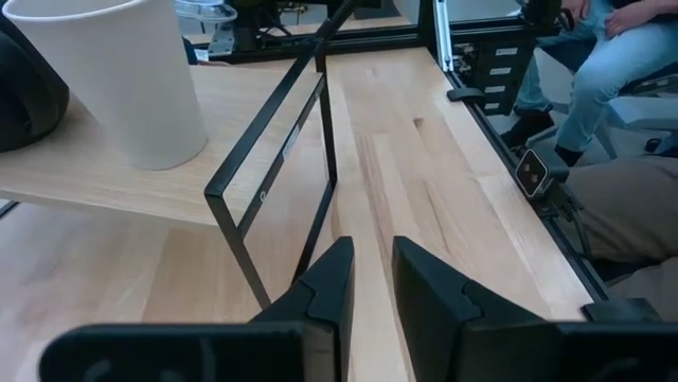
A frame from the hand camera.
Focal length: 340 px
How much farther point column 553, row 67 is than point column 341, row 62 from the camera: 120.8 cm.
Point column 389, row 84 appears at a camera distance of 62.3 cm.
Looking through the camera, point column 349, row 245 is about 9.8 cm away.
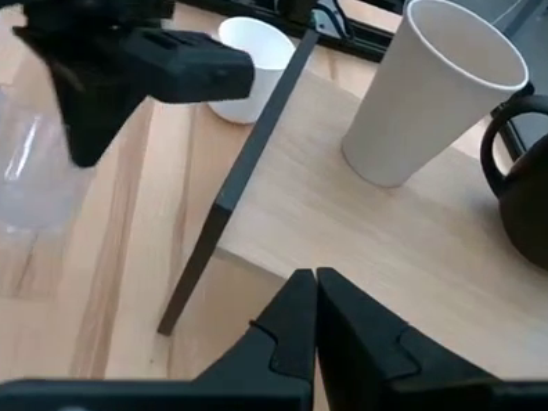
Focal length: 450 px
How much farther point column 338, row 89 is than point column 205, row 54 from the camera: 17.6 cm.
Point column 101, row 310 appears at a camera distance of 34.6 cm.
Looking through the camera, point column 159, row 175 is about 44.0 cm away.
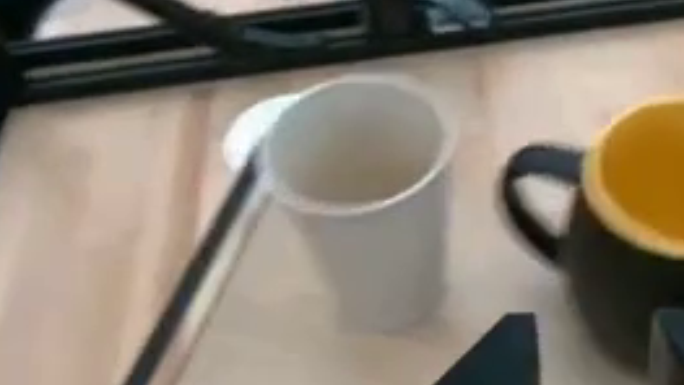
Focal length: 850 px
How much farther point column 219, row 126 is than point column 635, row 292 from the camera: 46.2 cm.
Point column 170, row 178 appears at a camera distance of 73.7 cm.
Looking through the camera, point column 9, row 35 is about 88.9 cm away.
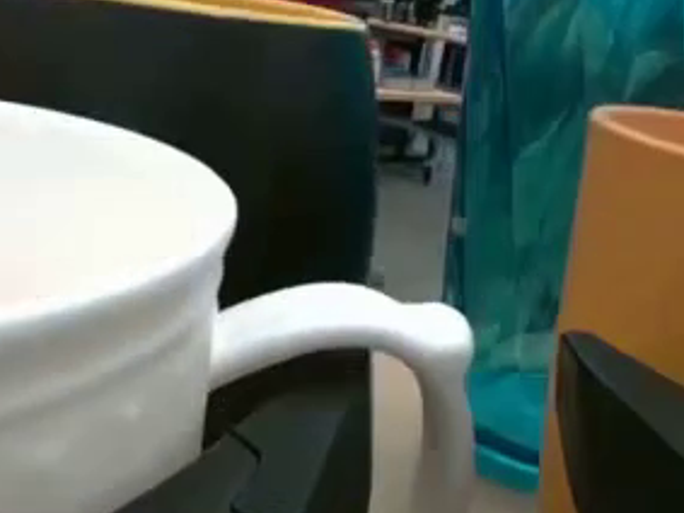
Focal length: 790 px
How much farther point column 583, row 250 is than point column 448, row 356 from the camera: 3.0 cm.
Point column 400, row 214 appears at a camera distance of 379.0 cm.
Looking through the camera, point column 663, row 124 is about 14.1 cm away.
